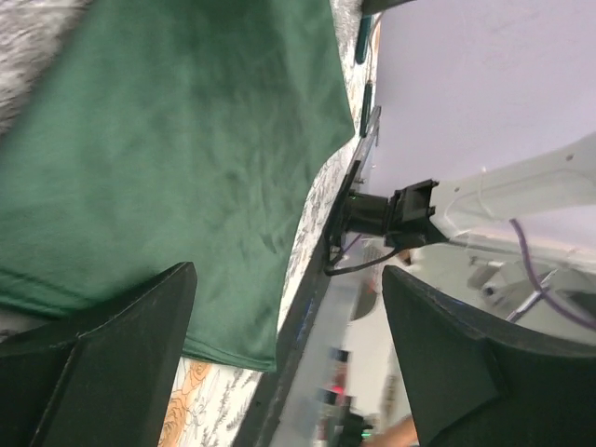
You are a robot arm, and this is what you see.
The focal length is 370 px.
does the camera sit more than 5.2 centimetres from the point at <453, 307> Yes.
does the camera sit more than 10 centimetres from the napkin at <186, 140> Yes.
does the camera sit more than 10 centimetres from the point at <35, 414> No.
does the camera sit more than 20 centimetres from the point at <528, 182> Yes.
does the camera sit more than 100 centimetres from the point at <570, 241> No.
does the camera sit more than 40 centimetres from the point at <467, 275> Yes.
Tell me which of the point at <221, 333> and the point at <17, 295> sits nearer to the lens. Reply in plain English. Looking at the point at <221, 333> and the point at <17, 295>, what sits nearer the lens is the point at <17, 295>.
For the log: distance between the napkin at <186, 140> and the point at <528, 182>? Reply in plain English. The actual distance between the napkin at <186, 140> and the point at <528, 182> is close to 39.0 centimetres.
